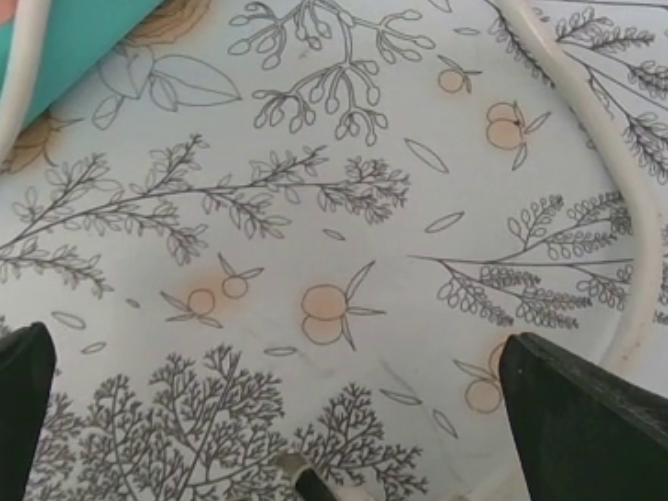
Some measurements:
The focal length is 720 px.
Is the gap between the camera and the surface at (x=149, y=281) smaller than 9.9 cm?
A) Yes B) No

B

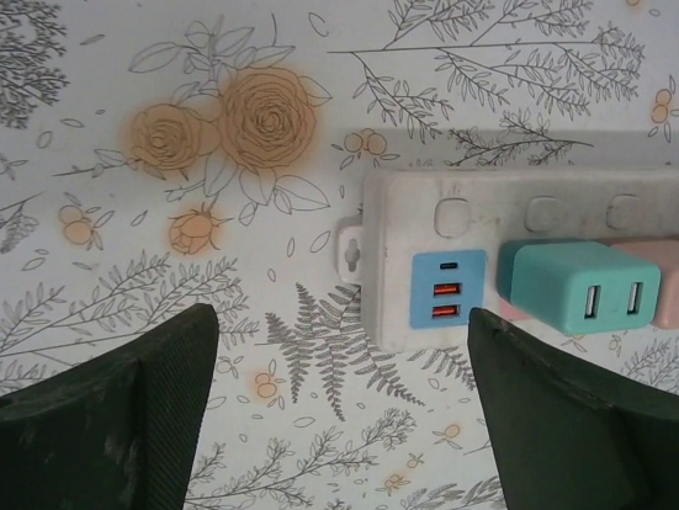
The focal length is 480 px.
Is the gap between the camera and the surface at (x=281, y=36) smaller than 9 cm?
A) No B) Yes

A

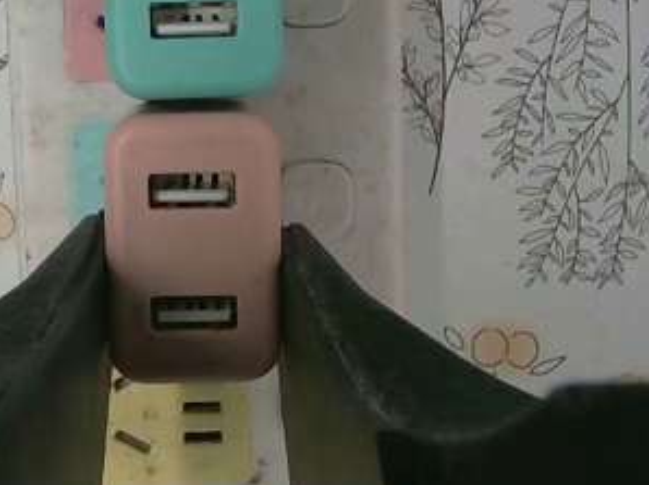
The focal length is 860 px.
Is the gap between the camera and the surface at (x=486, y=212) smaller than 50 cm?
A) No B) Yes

B

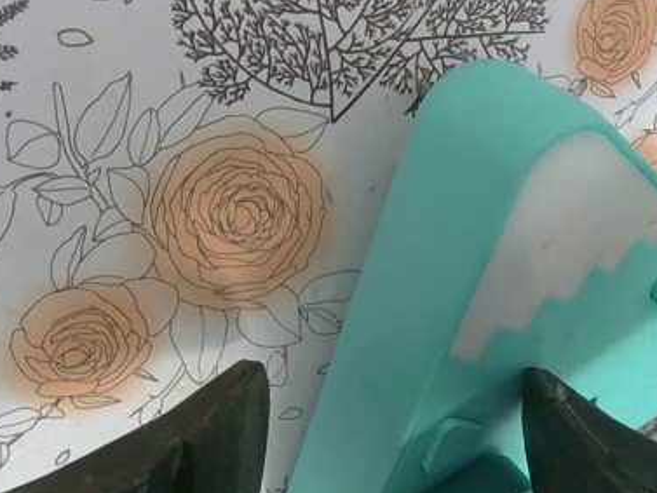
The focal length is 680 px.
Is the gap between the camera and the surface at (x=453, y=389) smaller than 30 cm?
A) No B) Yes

B

